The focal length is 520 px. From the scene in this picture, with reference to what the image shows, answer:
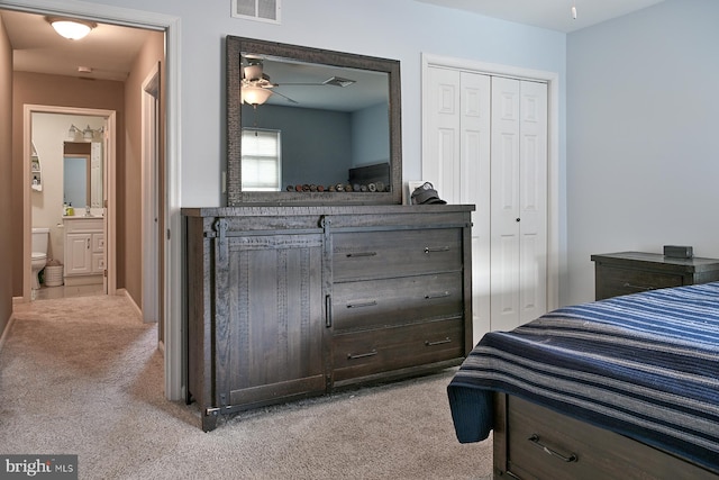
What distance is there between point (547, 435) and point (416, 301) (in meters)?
1.55

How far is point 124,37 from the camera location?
4559 mm

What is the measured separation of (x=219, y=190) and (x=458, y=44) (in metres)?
2.08

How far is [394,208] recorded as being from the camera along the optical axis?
3.04m

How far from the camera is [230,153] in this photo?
298 cm

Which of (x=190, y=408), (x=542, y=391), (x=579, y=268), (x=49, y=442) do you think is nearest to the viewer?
(x=542, y=391)

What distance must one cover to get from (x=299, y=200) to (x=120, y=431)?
155 cm

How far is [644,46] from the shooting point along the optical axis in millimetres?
3822

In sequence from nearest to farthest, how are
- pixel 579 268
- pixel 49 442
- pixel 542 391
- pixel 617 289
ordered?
1. pixel 542 391
2. pixel 49 442
3. pixel 617 289
4. pixel 579 268

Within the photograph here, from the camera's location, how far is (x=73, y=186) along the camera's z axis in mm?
7973

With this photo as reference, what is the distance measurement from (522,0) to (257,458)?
3.33 m

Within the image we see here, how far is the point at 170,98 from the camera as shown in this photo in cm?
289

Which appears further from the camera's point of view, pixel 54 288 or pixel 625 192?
pixel 54 288

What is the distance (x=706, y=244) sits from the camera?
11.5 feet

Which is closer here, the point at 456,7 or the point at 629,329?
the point at 629,329

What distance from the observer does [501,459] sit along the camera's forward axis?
6.07 ft

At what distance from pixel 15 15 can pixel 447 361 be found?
4175 mm

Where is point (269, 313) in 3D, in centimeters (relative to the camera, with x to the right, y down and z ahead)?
(-47, 38, 272)

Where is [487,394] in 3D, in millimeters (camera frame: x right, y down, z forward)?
(449, 542, 1849)

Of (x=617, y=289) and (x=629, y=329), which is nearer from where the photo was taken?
(x=629, y=329)

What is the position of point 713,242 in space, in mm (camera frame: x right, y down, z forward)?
(2335, 15, 3457)

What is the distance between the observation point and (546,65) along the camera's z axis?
169 inches

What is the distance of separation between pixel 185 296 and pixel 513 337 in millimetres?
1947
